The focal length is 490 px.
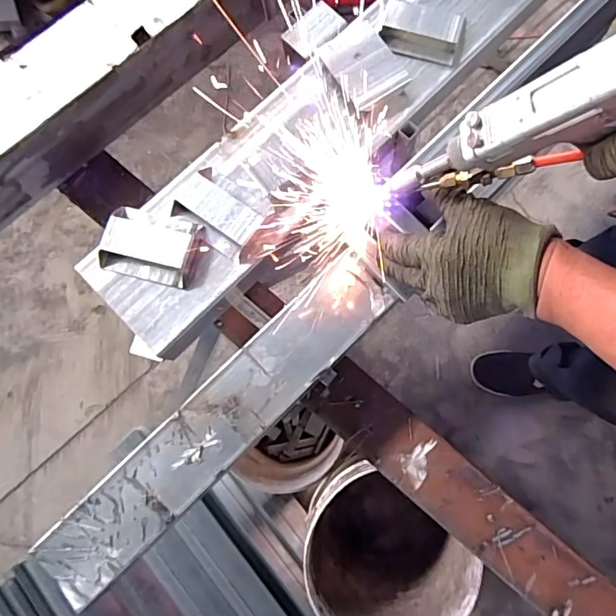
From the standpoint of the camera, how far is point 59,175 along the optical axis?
660mm

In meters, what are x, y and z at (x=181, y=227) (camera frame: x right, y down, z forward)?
(-0.142, -0.093, 0.576)

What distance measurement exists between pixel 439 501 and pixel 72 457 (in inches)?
39.05

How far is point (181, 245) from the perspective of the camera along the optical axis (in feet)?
1.846

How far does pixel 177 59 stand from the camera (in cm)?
63.3

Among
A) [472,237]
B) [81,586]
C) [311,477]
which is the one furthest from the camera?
[311,477]

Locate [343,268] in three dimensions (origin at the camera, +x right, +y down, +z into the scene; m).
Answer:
(0.041, -0.045, 0.543)

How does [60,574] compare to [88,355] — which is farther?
[88,355]

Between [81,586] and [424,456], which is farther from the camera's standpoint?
[424,456]

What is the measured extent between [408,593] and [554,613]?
52.8cm

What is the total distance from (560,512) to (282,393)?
3.348ft

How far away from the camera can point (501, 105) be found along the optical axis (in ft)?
0.993

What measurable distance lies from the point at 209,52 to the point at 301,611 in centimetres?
115.1

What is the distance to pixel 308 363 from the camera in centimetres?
52.4

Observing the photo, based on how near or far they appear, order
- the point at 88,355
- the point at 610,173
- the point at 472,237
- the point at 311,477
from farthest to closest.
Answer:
the point at 88,355, the point at 311,477, the point at 472,237, the point at 610,173

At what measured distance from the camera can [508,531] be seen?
57.3cm

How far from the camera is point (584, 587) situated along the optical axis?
0.560 metres

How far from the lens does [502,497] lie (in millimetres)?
584

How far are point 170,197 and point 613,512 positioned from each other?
1.240 m

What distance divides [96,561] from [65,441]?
85.3cm

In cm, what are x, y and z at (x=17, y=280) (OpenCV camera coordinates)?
(-72.7, -7.5, 132.4)

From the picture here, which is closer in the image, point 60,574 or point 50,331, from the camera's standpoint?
point 60,574

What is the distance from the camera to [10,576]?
113.3cm
